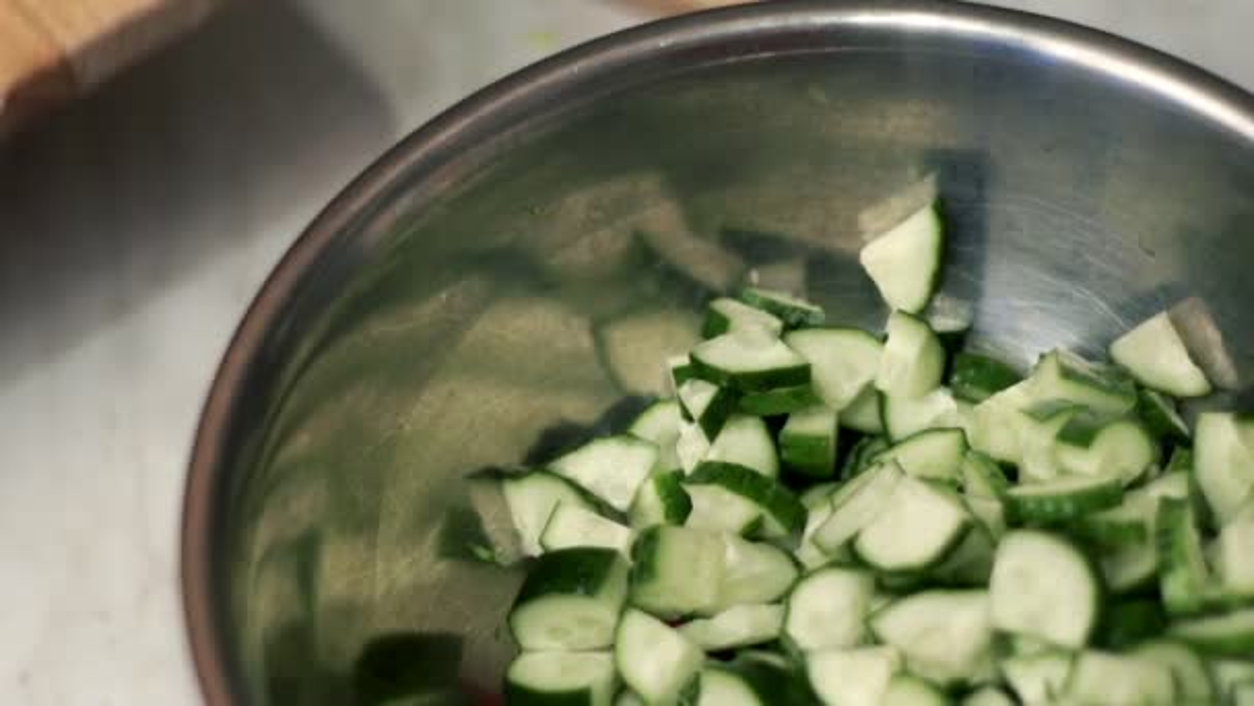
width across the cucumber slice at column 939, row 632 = 2.6 cm
